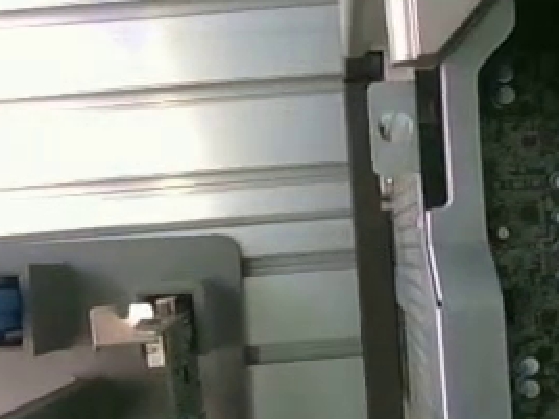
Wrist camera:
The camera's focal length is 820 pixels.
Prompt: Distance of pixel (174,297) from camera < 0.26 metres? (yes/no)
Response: No.

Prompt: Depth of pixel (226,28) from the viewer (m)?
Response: 0.379 metres.

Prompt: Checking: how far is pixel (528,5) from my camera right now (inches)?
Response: 13.2 inches.

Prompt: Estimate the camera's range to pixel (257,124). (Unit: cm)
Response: 37.6 centimetres.

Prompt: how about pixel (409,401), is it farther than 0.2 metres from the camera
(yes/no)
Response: Yes.

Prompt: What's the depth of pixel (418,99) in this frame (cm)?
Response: 21.8 centimetres.

